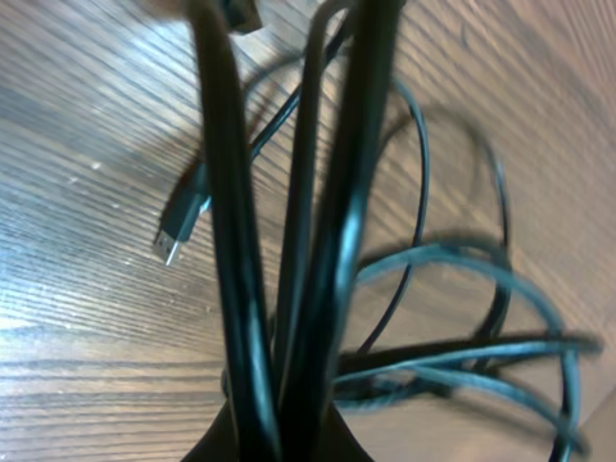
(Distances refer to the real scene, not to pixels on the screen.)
1. I'm wondering how far the spot at pixel (x=145, y=235) is from the spot at pixel (x=578, y=431). No need to be exact.
0.87 m
2. i need the depth for the spot at pixel (x=578, y=431)
No need to be exact.
0.76 m
3. Work out which of the spot at pixel (x=80, y=247) and the spot at pixel (x=483, y=218) is closer to the camera.
the spot at pixel (x=80, y=247)
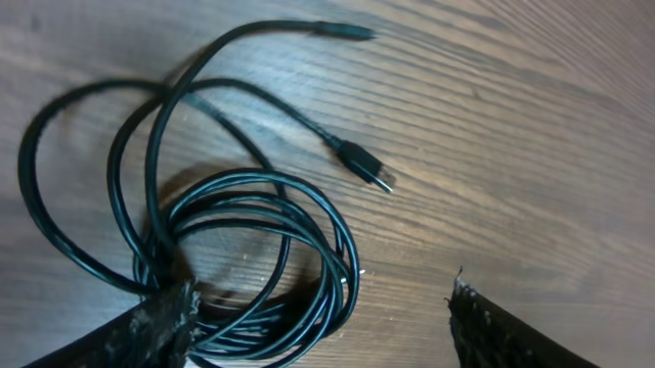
4. I'm wondering how far the spot at pixel (x=146, y=60) is from the spot at pixel (x=330, y=182). No need to be exact.
0.12 m
5. i need the depth for the spot at pixel (x=238, y=43)
No need to be exact.
0.18 m
6. Work out which of the spot at pixel (x=370, y=232) and the spot at pixel (x=146, y=60) is closer to the camera.
the spot at pixel (x=146, y=60)
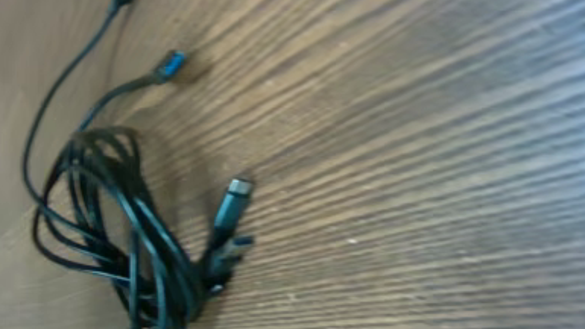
7. I'm wondering how far the spot at pixel (x=558, y=2) is from the spot at pixel (x=488, y=114). No need to be exact.
0.03 m
8. i need the depth for the spot at pixel (x=275, y=313)
No need to be exact.
0.22 m
9. Work out which of the spot at pixel (x=558, y=2) and the spot at pixel (x=260, y=305) is closer to the camera.
the spot at pixel (x=558, y=2)
